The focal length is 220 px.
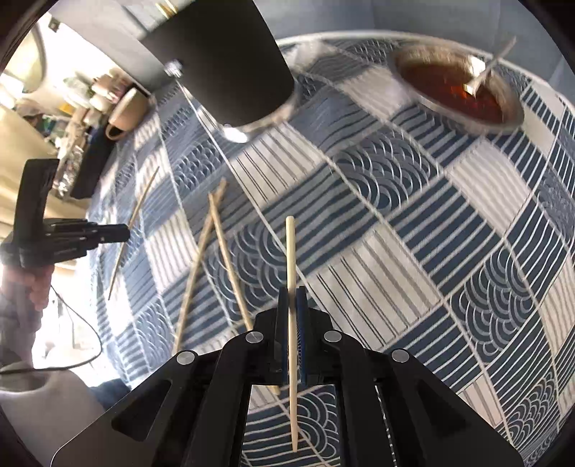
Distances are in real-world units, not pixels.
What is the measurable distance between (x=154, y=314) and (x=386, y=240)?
247 millimetres

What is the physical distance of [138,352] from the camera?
208mm

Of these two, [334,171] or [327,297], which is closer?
[327,297]

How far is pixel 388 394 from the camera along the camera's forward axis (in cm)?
5.3

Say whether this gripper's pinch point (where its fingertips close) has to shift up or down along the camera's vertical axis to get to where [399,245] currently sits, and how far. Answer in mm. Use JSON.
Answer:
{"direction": "up", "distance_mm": 31}

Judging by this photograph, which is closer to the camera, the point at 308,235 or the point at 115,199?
the point at 308,235

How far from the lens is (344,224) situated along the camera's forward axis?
162mm

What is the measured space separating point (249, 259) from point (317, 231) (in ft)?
0.201

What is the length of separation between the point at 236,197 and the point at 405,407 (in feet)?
0.663

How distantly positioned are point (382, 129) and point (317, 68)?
0.138m

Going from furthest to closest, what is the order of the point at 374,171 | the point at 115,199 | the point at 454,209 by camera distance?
the point at 115,199, the point at 374,171, the point at 454,209

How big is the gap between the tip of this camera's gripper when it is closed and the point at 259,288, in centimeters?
5.0

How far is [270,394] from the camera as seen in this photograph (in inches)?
5.71

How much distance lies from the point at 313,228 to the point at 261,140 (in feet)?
0.376

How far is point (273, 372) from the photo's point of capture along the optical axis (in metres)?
0.065

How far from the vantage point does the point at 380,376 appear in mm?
60

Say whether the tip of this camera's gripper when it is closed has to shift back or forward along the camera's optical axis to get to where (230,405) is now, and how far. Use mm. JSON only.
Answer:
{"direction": "back", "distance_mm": 85}

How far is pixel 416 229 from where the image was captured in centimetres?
14.1

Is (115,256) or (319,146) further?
(115,256)

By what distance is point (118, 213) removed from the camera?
29.7 cm

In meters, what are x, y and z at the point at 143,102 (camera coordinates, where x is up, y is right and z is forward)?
(0.307, -0.323, 0.351)

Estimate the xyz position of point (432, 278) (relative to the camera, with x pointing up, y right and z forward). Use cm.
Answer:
(-2.9, 10.2, 12.9)

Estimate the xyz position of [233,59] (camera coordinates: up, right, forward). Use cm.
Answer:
(14.9, -4.5, 13.7)

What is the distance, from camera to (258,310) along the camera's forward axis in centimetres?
16.8

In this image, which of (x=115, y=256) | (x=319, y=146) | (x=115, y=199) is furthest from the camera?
(x=115, y=199)

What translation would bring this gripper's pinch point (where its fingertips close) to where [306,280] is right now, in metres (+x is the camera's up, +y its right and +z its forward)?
(0.005, 0.013, 0.032)

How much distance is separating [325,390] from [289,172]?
182mm
